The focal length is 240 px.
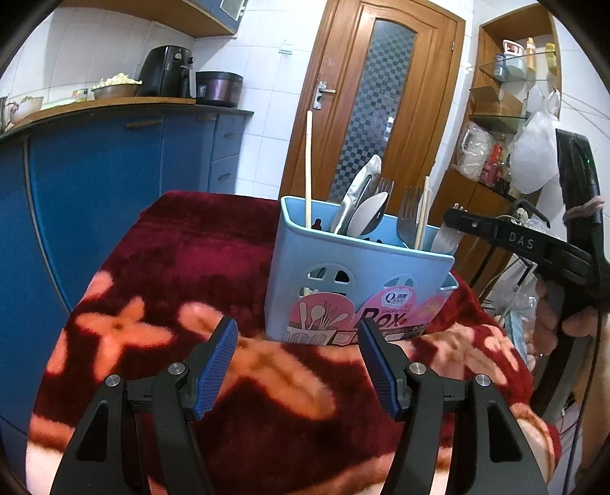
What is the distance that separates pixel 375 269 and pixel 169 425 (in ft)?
0.507

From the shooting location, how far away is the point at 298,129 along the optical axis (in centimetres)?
121.1

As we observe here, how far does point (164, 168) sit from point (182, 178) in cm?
14.1

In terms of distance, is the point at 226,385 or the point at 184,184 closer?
the point at 226,385

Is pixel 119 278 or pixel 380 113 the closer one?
pixel 119 278

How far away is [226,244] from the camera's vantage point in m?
0.301

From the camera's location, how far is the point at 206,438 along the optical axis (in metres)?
0.112

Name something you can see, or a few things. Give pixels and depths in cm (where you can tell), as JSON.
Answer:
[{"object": "wooden door", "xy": [378, 102], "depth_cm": 107.1}, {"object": "red flowered blanket", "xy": [183, 266], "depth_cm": 24.7}, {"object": "light blue utensil box", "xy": [355, 281], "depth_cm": 17.0}, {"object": "air fryer", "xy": [166, 72]}]

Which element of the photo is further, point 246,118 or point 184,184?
point 246,118

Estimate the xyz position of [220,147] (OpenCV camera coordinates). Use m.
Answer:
(-0.393, -0.560, 1.017)

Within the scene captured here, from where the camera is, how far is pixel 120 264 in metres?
0.218

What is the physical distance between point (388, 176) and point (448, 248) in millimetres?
1251

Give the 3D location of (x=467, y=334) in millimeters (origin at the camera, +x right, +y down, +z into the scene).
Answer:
(225, 99, 245)

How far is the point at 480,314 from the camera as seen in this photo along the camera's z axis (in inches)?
11.61

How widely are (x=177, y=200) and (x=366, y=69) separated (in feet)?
4.221

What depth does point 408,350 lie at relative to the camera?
214 millimetres

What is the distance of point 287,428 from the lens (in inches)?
5.19

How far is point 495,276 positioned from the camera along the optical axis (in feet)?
1.883
